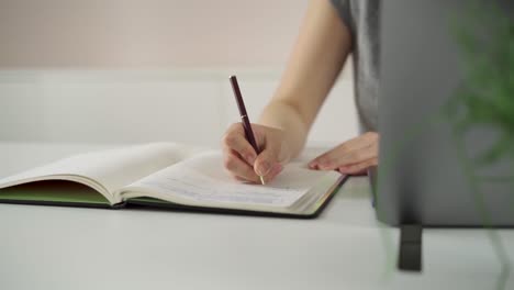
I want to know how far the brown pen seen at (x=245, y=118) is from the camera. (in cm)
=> 116.4 cm.
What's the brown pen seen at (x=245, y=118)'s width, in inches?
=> 0.3 in.
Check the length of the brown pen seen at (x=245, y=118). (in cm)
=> 12.8 cm.
